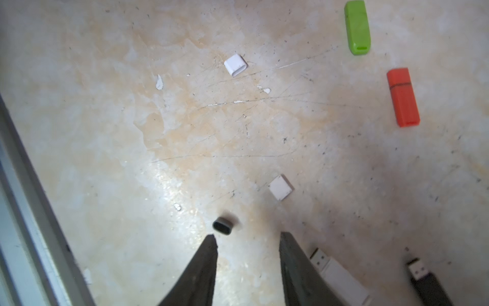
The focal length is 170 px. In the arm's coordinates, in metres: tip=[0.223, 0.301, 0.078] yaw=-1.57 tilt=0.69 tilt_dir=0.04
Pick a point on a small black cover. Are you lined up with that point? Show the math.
Small black cover: pixel (223, 226)
Spot straight below the gripper: (249, 224)
Gap right in the picture ≈ -0.023 m
Gap up in the picture ≈ 0.001 m
Picture right, in the arm's axes = (cos(yaw), sin(yaw)) = (cos(-1.57), sin(-1.57)) = (0.001, -1.000)
Picture up, in the arm's axes = (-sin(yaw), cos(yaw)) = (1.000, 0.001)
Move = gap right × picture right + gap up × picture up = -0.023 × (0.001, -1.000) + 0.001 × (1.000, 0.001) = (0.001, 0.023) m
Goal = tip + move = (0.223, 0.301) + (0.001, 0.023) = (0.224, 0.324) m
Distance to move = √(0.001² + 0.023²) = 0.023 m
Lined up (within 0.02 m)? 0.023 ≥ 0.02, so no
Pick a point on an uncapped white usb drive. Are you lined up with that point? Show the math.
Uncapped white usb drive: pixel (341, 276)
Spot straight below the gripper: (249, 224)
Gap right in the picture ≈ 0.081 m
Gap up in the picture ≈ -0.037 m
Picture right, in the arm's axes = (cos(yaw), sin(yaw)) = (cos(-1.57), sin(-1.57)) = (0.001, -1.000)
Picture up, in the arm's axes = (-sin(yaw), cos(yaw)) = (1.000, 0.001)
Move = gap right × picture right + gap up × picture up = 0.081 × (0.001, -1.000) + (-0.037) × (1.000, 0.001) = (-0.037, -0.081) m
Goal = tip + move = (0.223, 0.301) + (-0.037, -0.081) = (0.186, 0.220) m
Distance to move = √((-0.037)² + (-0.081)²) = 0.089 m
Lined up (within 0.02 m)? 0.089 ≥ 0.02, so no
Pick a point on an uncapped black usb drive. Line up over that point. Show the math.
Uncapped black usb drive: pixel (429, 287)
Spot straight below the gripper: (249, 224)
Gap right in the picture ≈ 0.150 m
Gap up in the picture ≈ -0.042 m
Picture right, in the arm's axes = (cos(yaw), sin(yaw)) = (cos(-1.57), sin(-1.57)) = (0.001, -1.000)
Picture up, in the arm's axes = (-sin(yaw), cos(yaw)) = (1.000, 0.001)
Move = gap right × picture right + gap up × picture up = 0.150 × (0.001, -1.000) + (-0.042) × (1.000, 0.001) = (-0.042, -0.150) m
Goal = tip + move = (0.223, 0.301) + (-0.042, -0.150) = (0.181, 0.151) m
Distance to move = √((-0.042)² + (-0.150)²) = 0.156 m
Lined up before moving (within 0.02 m)? 0.156 ≥ 0.02, so no
